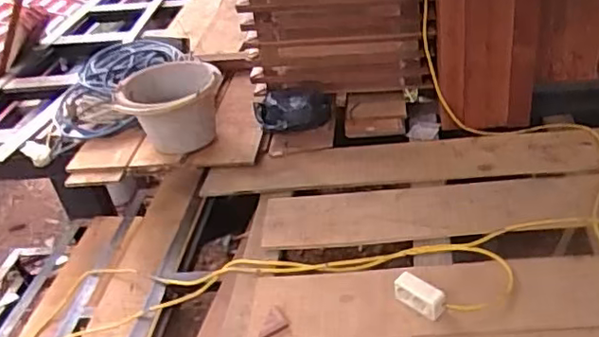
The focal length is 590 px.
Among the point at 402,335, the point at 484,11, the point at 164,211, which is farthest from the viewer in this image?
the point at 164,211

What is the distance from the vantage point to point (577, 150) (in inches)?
62.39

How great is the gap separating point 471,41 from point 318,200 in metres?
0.664

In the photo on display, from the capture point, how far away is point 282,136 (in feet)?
5.923

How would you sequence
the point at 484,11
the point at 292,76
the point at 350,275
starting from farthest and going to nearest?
the point at 292,76
the point at 484,11
the point at 350,275

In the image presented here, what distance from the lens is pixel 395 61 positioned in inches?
70.64

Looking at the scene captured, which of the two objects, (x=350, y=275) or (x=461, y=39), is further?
(x=461, y=39)

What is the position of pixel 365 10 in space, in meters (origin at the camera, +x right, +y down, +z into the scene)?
(0.196, -0.464, 1.726)

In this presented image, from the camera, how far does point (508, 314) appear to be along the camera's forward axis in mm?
1141

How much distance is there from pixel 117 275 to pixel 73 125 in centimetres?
52.0

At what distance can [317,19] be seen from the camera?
5.748ft

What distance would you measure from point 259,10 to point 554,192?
962 mm

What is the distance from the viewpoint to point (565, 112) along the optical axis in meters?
1.791

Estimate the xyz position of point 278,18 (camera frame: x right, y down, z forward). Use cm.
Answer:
(-5.7, -43.7, 174.5)

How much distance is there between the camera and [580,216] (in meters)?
1.336

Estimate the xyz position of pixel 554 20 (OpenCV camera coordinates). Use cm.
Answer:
(79.9, -46.6, 176.3)

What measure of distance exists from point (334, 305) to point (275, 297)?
5.35 inches

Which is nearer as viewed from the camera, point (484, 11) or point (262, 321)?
point (262, 321)

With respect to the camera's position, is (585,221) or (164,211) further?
(164,211)

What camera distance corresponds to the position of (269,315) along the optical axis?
4.146ft

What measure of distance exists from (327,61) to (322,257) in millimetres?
687

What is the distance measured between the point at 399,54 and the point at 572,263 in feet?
2.742

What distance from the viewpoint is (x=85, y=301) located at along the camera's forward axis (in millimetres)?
1825
